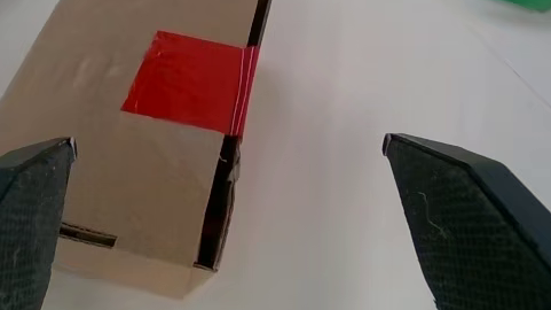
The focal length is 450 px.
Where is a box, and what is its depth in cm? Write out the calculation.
Position in the image: (140, 67)
Endpoints: (8, 87), (239, 143)
Apparent span = sqrt((239 - 8)**2 + (143 - 87)**2) = 238 px
Real span ~ 9.2 cm
Distance from the camera = focal length * real span / apparent span = 450 * 9.2 / 238 = 17.4 cm
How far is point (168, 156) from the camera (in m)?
0.17
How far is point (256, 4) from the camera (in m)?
0.21
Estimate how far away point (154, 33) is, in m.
0.20
